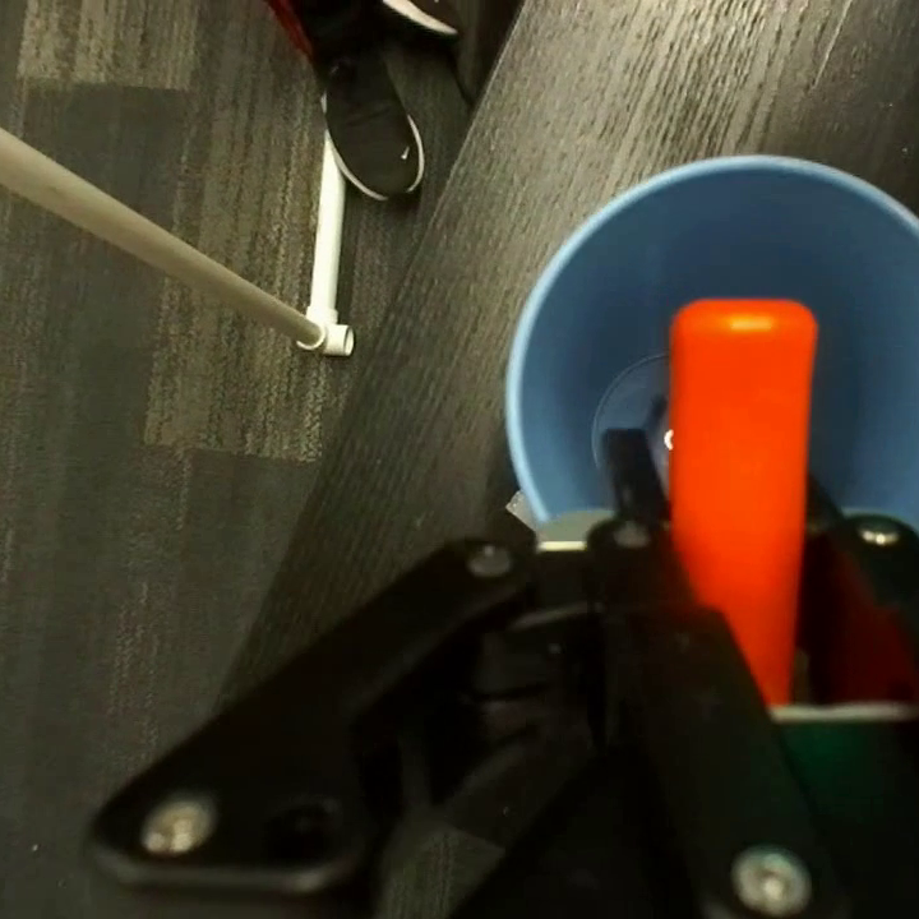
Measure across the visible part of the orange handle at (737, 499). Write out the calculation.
Actual size: about 1.9 cm
Edges: (670, 495), (804, 504)
Apparent size = sqrt((804 - 670)^2 + (504 - 495)^2) = 134 px
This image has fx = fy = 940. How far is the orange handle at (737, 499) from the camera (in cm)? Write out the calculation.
Depth = focal length * actual size / apparent size = 940 * 1.9 / 134 = 13.3 cm
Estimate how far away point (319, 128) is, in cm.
134.8
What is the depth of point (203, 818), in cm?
7.8
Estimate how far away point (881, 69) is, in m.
0.35
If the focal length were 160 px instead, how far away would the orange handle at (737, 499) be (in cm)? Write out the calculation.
Depth = focal length * actual size / apparent size = 160 * 1.9 / 134 = 2.3 cm
